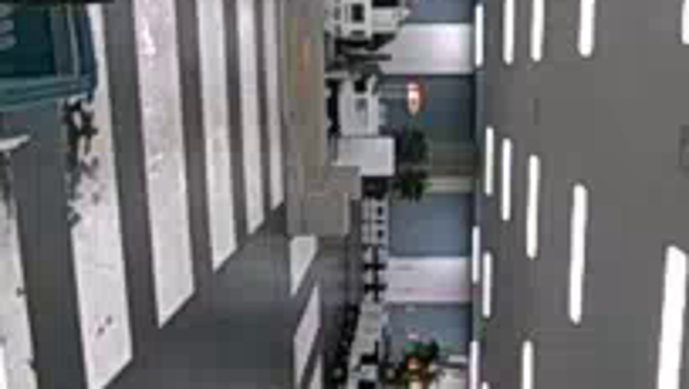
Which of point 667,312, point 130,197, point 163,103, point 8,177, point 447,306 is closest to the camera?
point 8,177

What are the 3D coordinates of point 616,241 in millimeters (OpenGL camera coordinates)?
(2020, -351, -5305)

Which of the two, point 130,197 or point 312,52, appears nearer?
point 130,197

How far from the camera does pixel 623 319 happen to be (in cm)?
514.8

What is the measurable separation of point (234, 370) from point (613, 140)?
3238 millimetres

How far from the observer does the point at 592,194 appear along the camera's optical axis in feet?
19.822

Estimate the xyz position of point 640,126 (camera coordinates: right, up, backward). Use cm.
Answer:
(198.8, 45.4, -482.4)

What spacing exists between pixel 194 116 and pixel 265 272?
2.034 metres

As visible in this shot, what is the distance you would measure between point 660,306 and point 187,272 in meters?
2.828

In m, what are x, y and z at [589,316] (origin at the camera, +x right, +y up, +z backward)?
(2.088, -1.037, -6.072)

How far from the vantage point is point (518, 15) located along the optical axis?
31.208 ft

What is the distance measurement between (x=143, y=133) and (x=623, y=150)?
3528 millimetres

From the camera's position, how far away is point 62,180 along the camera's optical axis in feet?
7.899

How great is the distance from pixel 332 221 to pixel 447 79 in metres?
6.062

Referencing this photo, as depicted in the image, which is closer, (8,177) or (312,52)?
(8,177)

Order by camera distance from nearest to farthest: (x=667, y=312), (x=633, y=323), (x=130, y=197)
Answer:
(x=130, y=197) < (x=667, y=312) < (x=633, y=323)

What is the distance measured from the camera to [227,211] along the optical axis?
4.564 metres

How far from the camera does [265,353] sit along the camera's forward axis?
18.437 ft

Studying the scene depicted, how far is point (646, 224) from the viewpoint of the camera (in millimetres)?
4638

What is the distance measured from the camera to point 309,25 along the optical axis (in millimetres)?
7371

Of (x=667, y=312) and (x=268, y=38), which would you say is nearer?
(x=667, y=312)

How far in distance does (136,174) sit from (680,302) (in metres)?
3.014

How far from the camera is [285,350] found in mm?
6542
